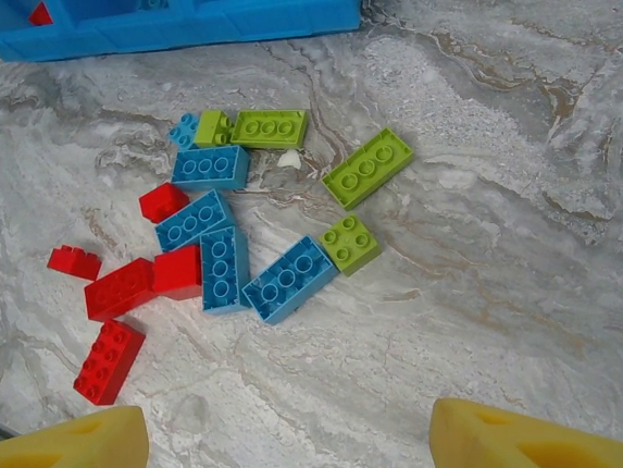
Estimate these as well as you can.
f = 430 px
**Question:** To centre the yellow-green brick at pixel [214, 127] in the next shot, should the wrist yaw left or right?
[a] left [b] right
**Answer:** a

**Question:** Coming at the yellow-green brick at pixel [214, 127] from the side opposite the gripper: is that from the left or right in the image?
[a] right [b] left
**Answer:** b

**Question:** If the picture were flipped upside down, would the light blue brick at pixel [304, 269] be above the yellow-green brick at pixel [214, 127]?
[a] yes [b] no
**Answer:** a

